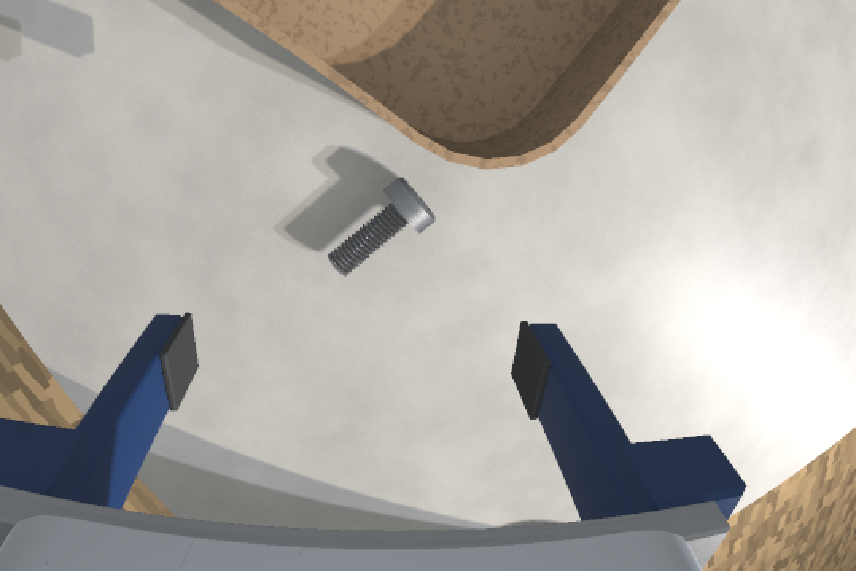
In the wrist camera image, what side-to-side and up-down translation aligns the tool tip with the spot at <158, 151>? In inches, please.

3 inches left, then 1 inch up

how far is the bolt away from the gripper tips
In inches, please.

About 4 inches

Tell me the along-axis distance from the gripper's tips to the spot at <158, 151>. In inches, please.

About 4 inches

If I want the fingers aimed exactly at the spot at <304, 500>, how do I shift them without going forward? In inches, please.

1 inch left, then 7 inches down

If the hand keeps moving straight where it points, how far until the fingertips are level with the spot at <400, 298>? In inches, please.

About 4 inches

quick check: the spot at <400, 298> left or right of the tool tip

Right

